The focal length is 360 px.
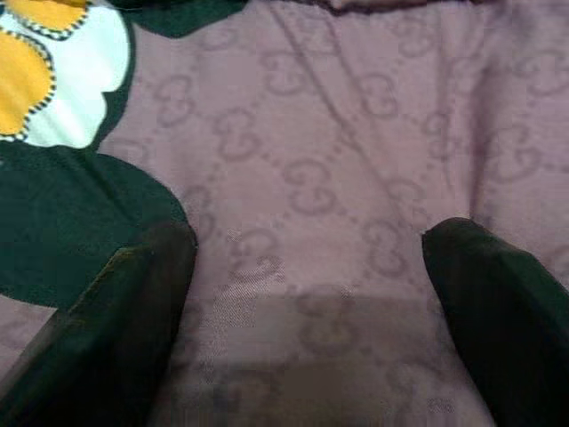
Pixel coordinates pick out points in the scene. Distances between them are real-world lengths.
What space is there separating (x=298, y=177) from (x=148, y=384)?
0.063 metres

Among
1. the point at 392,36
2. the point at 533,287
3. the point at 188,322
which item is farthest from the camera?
the point at 392,36

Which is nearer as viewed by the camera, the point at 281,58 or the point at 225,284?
the point at 225,284

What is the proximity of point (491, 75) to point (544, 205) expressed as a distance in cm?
5.0

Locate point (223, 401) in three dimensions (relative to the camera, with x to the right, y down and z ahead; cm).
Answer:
(-1.3, 4.0, 7.5)

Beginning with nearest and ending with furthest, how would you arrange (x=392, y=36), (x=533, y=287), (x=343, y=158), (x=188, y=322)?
(x=533, y=287) → (x=188, y=322) → (x=343, y=158) → (x=392, y=36)

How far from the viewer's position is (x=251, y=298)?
0.089 m

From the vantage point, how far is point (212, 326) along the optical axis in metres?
0.085

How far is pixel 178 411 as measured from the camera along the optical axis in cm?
7.4

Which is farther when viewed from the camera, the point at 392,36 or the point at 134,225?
the point at 392,36

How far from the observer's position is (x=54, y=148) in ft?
0.362

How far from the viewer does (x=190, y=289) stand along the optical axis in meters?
0.094

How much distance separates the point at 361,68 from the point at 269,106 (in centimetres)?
3.6

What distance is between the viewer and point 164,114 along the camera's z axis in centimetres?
11.8

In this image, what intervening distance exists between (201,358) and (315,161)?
2.39 inches

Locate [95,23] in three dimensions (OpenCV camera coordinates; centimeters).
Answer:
(-6.4, -6.2, 12.2)

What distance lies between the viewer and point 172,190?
0.110m

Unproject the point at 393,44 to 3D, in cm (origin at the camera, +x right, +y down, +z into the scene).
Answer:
(3.8, -5.8, 12.8)

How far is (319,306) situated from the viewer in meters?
0.087

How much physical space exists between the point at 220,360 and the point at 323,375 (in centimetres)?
2.3

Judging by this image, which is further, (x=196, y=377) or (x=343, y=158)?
(x=343, y=158)

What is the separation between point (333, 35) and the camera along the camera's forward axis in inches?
4.98

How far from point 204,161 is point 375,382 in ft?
0.249
